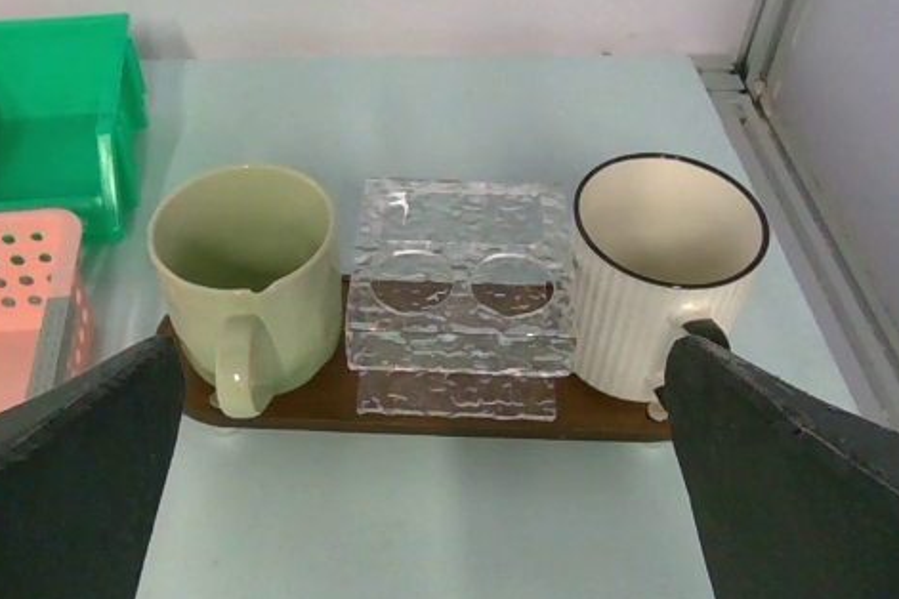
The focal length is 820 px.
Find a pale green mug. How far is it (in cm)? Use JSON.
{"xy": [245, 258], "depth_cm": 43.5}
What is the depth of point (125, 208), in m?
0.541
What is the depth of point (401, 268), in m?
0.371
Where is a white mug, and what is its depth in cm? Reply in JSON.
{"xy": [665, 258], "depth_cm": 43.0}
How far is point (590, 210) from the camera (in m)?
0.396
